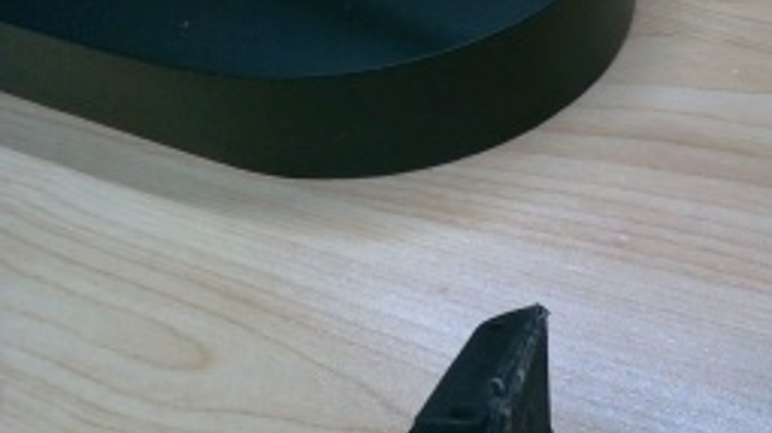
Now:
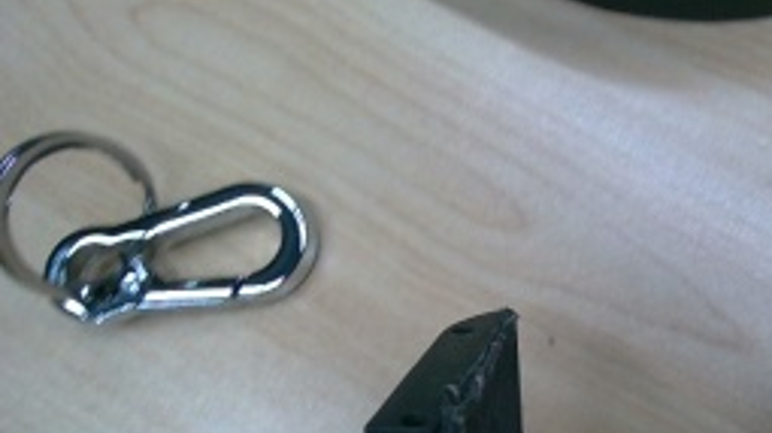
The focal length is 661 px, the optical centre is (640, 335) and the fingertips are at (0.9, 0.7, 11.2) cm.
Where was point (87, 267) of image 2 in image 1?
out of view
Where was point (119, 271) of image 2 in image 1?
out of view
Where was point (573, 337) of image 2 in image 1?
out of view
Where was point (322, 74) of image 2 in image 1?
[14, 261]
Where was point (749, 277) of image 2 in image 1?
[423, 372]
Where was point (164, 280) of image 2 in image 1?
out of view
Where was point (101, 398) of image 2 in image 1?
out of view
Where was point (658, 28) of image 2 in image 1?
[342, 185]
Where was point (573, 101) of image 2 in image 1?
[263, 252]
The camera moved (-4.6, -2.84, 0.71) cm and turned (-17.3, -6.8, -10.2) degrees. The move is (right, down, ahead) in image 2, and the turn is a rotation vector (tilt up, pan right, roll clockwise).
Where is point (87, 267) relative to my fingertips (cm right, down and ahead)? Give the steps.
Same point in image 1: out of view, so can't triangulate
Depth by eye ≈ 12.4 cm
Right of the camera = (x − centre x) × depth / focal length = (87 − 640) × 12.4 / 661 = -10.4 cm
Down from the camera = (y − centre y) × depth / focal length = (267 − 335) × 12.4 / 661 = -1.3 cm
From the fingertips = (right, down, depth) − fingertips = (-10.4, -1.3, 12.4) − (0.9, 0.7, 11.2) = (-11.3, -2.0, 1.2) cm
Between the fingers? no
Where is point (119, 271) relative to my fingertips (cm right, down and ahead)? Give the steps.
Same point in image 1: out of view, so can't triangulate
Depth by eye ≈ 12.4 cm
Right of the camera = (x − centre x) × depth / focal length = (119 − 640) × 12.4 / 661 = -9.8 cm
Down from the camera = (y − centre y) × depth / focal length = (271 − 335) × 12.4 / 661 = -1.2 cm
From the fingertips = (right, down, depth) − fingertips = (-9.8, -1.2, 12.4) − (0.9, 0.7, 11.2) = (-10.7, -1.9, 1.2) cm
Between the fingers? no
